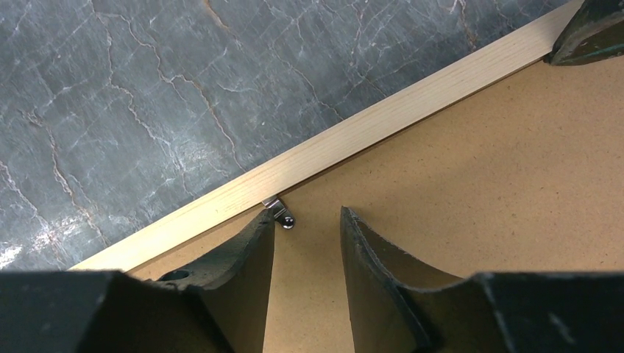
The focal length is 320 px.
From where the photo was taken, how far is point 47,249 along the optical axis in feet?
0.584

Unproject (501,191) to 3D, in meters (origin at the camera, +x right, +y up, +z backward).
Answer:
(0.094, -0.007, -0.156)

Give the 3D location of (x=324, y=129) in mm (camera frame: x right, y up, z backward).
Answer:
(7, 25, -164)

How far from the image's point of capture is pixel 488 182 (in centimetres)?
15.6

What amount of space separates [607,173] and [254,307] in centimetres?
17.4

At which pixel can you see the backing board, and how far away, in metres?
[478,147], 0.156 metres

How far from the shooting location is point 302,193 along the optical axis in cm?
16.3

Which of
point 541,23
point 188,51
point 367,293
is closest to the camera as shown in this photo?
point 367,293

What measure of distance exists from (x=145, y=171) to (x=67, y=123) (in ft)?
0.173

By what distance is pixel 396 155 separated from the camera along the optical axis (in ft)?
0.523

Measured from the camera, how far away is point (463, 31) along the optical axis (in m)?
0.157

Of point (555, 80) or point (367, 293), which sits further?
point (555, 80)

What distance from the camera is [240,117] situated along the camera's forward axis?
16.7cm

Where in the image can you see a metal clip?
(279, 213)

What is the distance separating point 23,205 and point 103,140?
6.1 cm

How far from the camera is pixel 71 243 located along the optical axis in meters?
0.177

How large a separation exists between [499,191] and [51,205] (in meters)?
0.240

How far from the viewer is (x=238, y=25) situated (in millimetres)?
165
